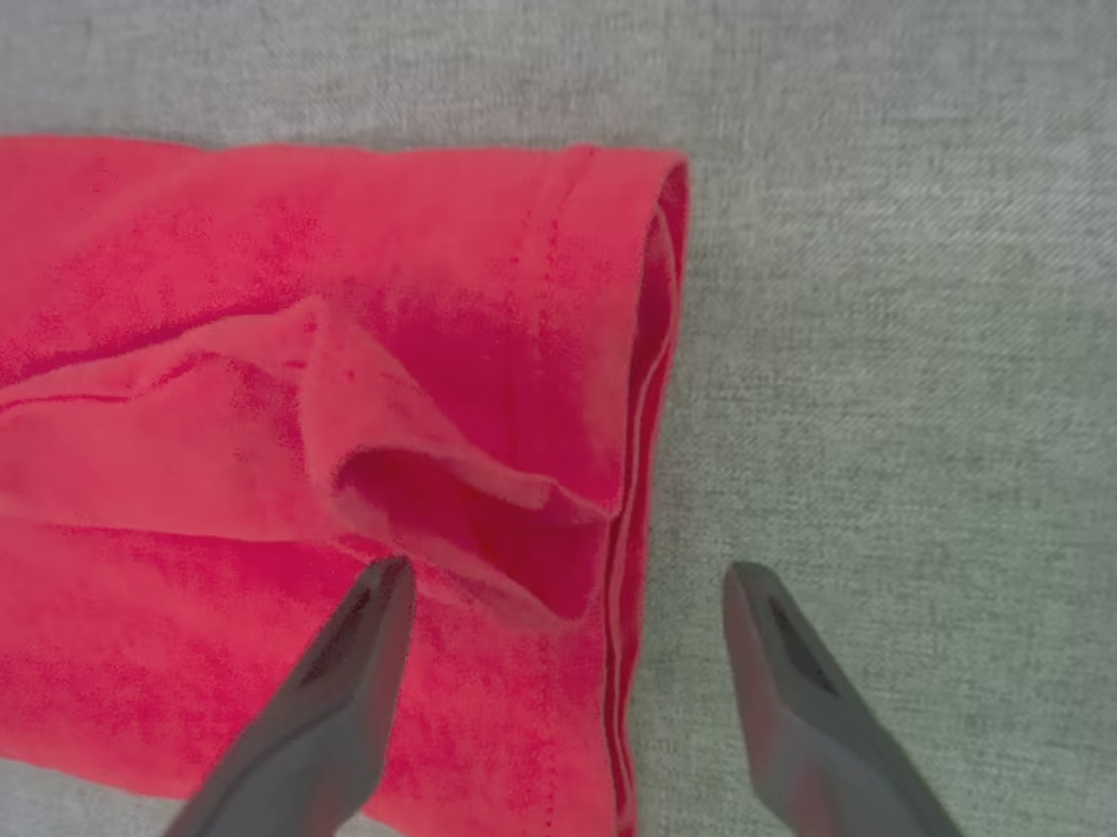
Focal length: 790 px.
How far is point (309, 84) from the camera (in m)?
0.135
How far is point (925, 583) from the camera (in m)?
0.118
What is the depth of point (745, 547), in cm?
12.3
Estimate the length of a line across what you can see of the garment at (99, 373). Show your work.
Real size ~ 12.5 cm
Edge pixels: (65, 772), (120, 140)
Apparent size = sqrt((120 - 65)**2 + (772 - 140)**2) = 634 px
